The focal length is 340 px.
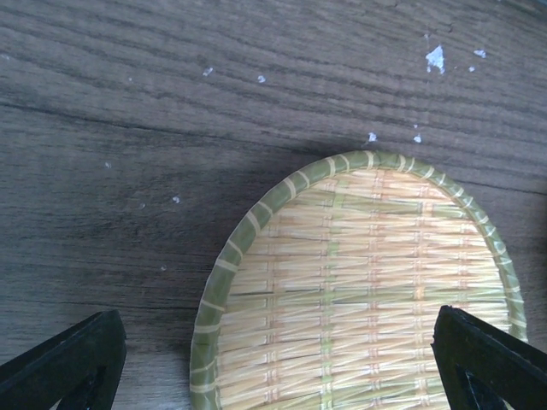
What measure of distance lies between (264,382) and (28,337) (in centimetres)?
9.0

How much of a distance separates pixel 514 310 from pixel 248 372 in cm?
15.0

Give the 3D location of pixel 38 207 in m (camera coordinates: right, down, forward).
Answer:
(-0.091, 0.000, 0.126)

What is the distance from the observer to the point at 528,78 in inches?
9.60

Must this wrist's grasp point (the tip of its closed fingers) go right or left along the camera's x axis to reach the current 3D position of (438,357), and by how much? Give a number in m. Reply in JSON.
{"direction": "right", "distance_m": 0.045}

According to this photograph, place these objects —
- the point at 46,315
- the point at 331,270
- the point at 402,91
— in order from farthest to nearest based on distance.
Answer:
1. the point at 402,91
2. the point at 331,270
3. the point at 46,315

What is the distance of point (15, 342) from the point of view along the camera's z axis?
0.12 m

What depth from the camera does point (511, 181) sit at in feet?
0.74

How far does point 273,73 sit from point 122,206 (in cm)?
9.6

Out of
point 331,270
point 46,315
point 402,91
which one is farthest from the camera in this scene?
point 402,91

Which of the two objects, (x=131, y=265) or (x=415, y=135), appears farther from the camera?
(x=415, y=135)

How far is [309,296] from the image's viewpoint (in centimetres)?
14.9

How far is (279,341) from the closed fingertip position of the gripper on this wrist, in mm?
50

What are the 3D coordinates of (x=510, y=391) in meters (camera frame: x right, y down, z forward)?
(0.046, 0.036, 0.065)

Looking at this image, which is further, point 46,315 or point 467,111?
point 467,111

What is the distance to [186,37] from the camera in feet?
0.51

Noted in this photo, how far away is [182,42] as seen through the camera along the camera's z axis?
153mm

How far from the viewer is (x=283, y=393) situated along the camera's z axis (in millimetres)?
139

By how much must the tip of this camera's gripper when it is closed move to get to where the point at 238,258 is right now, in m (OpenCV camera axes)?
(-0.015, -0.016, 0.032)

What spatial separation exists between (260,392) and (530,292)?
0.643ft

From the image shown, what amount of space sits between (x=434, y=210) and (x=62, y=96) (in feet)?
0.59

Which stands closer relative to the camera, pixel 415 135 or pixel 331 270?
pixel 331 270

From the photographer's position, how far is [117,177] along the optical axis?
0.14 m

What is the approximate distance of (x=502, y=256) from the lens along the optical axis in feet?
0.59

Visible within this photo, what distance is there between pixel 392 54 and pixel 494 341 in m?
0.18

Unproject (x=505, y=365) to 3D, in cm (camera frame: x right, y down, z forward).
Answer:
(4.5, 3.1, 6.6)

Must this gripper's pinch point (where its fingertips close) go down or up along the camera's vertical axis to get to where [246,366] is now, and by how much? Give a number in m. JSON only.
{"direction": "down", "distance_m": 0.028}
